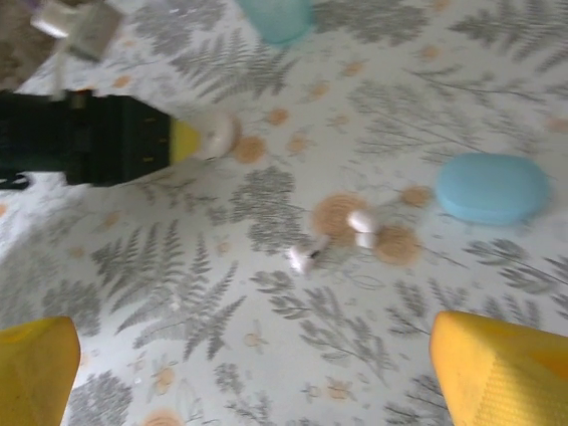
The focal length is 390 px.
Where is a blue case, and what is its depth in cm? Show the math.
Location: (491, 188)
Edge pixels: (492, 154), (492, 225)
Span in pixels = 225 - 154 = 71 px
Physical span ~ 4.4 cm
Distance from the camera = focal length * physical span / span in pixels = 390 * 4.4 / 71 = 24.2 cm
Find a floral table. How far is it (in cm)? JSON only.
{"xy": [489, 53], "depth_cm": 30.4}
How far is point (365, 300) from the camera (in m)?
0.251
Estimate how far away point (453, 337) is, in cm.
8.5
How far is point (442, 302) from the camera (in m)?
0.235
